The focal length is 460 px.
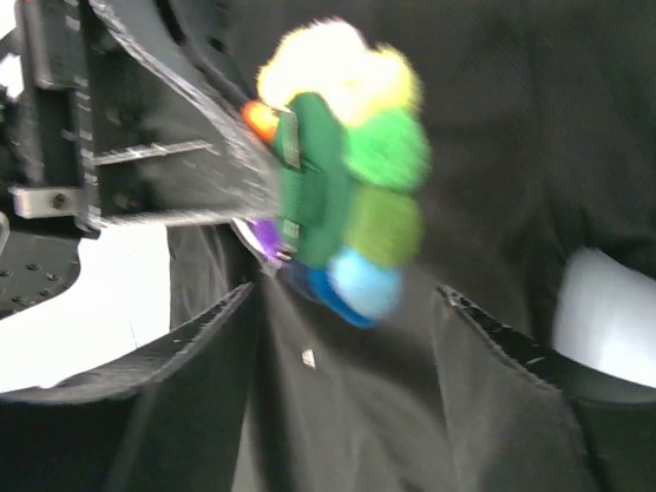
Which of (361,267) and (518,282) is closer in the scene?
(361,267)

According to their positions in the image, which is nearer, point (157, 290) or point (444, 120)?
point (444, 120)

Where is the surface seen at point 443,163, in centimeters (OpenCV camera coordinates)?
(4.1, -3.0, 16.4)

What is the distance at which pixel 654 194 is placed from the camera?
0.11m

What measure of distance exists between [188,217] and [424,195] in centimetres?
8.5

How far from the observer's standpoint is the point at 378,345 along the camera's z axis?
0.660ft

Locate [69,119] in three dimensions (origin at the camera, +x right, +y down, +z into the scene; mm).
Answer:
(-94, -46, 170)

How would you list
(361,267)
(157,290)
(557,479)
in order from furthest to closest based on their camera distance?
1. (157,290)
2. (361,267)
3. (557,479)

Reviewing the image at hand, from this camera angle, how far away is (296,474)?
276 millimetres

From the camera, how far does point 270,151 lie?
0.12 meters

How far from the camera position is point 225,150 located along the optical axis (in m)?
0.13

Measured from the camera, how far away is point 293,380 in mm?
275

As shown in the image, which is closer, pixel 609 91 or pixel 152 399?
pixel 152 399

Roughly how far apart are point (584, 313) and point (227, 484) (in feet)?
0.34

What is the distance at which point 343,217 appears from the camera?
9.8 centimetres

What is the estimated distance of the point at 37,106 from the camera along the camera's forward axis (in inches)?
6.36

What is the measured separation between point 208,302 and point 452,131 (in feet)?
0.98

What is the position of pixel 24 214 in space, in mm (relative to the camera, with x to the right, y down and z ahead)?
(-103, -11, 160)

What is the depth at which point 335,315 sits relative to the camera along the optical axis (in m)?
0.23

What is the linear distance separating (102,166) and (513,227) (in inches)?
5.44

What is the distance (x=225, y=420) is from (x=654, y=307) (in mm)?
110

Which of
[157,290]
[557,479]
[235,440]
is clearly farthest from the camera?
[157,290]

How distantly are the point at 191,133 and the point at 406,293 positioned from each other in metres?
0.10
